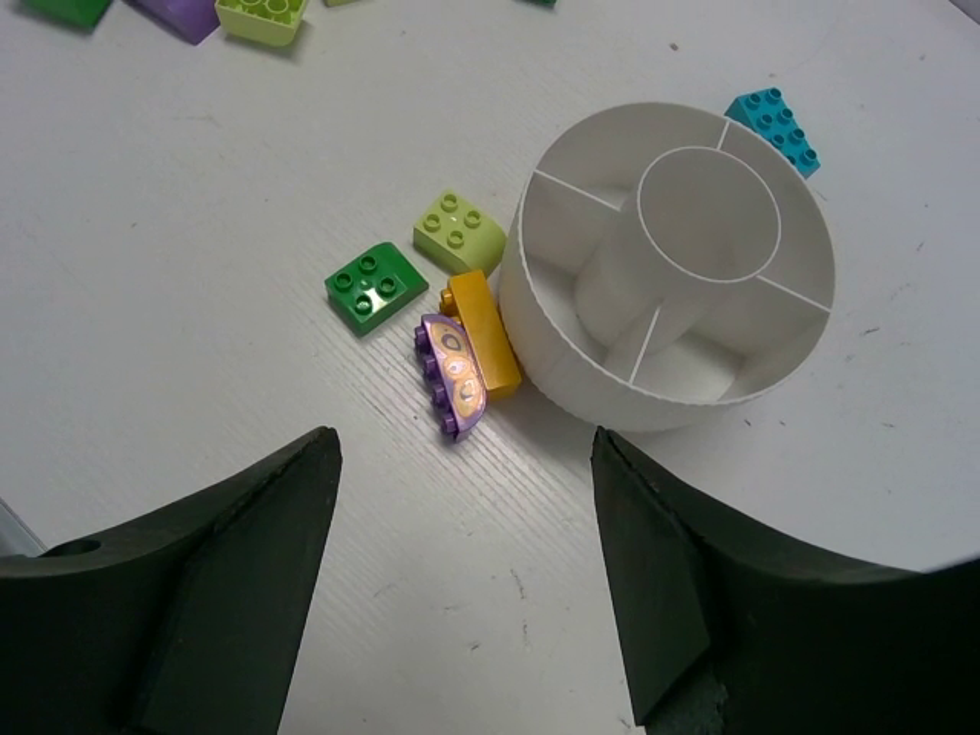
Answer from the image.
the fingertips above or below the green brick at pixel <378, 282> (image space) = below
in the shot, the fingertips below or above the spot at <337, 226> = below
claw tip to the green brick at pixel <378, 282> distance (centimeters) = 18.6
